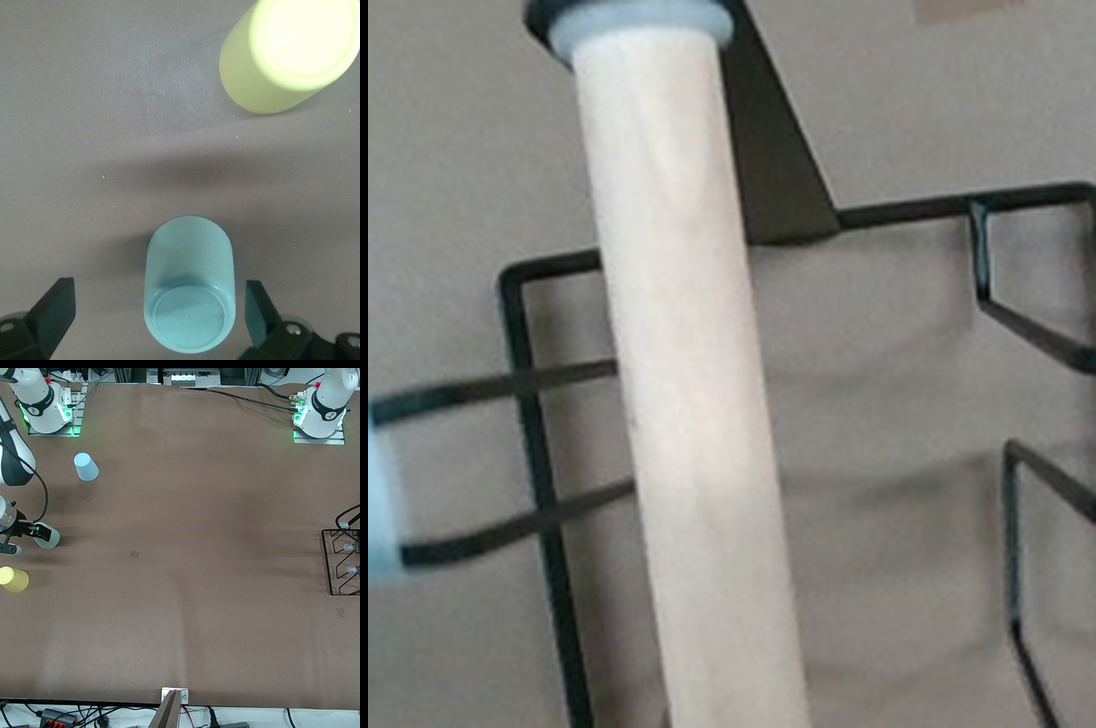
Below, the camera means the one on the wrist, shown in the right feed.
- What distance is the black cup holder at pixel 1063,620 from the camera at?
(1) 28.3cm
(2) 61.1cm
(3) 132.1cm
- 1
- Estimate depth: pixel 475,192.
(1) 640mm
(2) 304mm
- 2
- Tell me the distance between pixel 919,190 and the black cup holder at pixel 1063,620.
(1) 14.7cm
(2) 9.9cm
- 2
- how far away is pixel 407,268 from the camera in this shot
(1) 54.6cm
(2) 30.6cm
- 2
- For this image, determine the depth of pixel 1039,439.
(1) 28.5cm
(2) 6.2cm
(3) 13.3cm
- 1
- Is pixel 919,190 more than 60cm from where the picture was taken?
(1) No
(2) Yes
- 1
